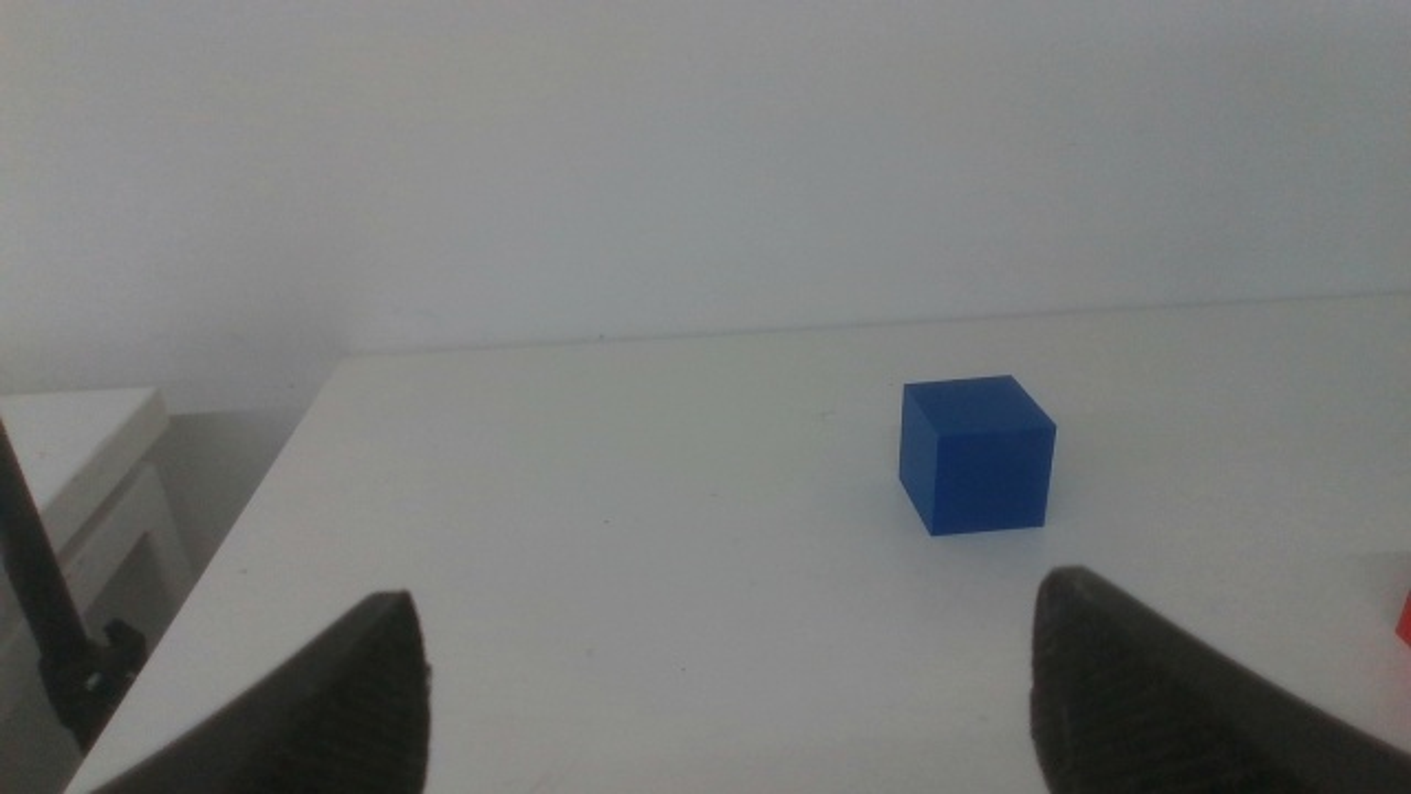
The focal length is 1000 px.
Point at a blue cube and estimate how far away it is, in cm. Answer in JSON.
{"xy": [977, 428], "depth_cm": 42.3}
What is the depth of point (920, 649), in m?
0.376
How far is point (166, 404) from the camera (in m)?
0.636
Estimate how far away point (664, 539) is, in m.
0.446
